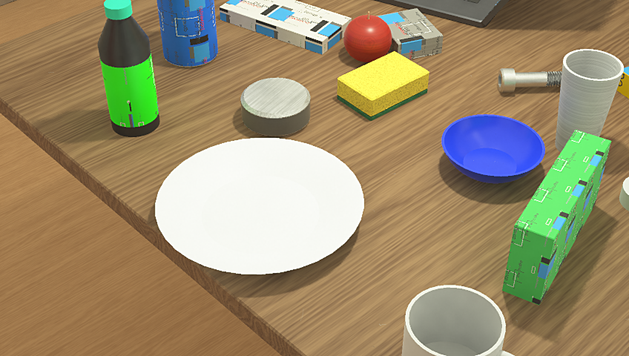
Input: Find which of the box at (412, 34) and pixel (1, 229) lies farther from the camera.
Output: Pixel (1, 229)
Input: Let me check the distance from the bolt at (526, 79) to pixel (342, 111).
Output: 23.9 cm
Input: How far do you reckon the box at (412, 34) is from the bowl at (492, 147)?
Output: 23.6 cm
